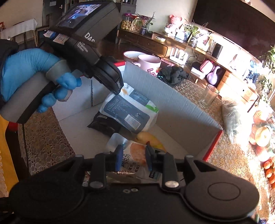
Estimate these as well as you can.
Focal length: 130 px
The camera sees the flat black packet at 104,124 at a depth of 0.258 m.
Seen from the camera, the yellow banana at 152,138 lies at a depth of 0.231 m.
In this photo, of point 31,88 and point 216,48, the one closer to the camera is point 31,88.
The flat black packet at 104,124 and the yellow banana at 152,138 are 0.102 m apart.
